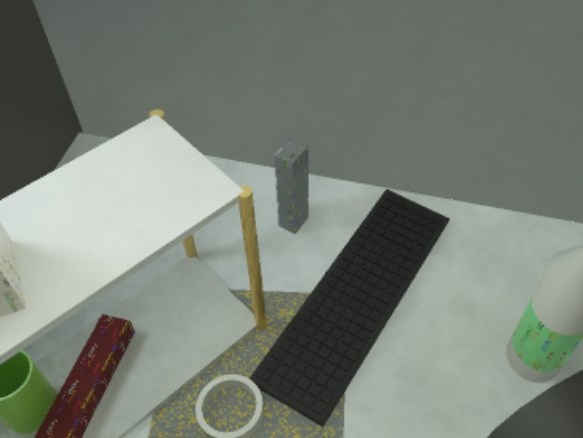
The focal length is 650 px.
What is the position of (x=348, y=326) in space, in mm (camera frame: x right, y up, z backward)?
(90, -169, -1022)

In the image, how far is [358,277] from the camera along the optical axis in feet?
3.521

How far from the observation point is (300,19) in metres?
2.841

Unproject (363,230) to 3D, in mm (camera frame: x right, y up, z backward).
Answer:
(127, -20, -1130)

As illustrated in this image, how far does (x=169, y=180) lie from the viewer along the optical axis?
793 mm

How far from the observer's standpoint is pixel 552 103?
8.181 ft

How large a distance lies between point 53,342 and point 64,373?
0.067 meters

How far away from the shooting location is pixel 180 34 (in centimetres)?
278.2

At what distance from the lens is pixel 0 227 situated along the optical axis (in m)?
0.710

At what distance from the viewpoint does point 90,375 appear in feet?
3.129

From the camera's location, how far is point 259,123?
245.3cm

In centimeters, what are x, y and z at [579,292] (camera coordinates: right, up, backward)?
(35.8, -9.2, -77.9)

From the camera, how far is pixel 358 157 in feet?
7.670
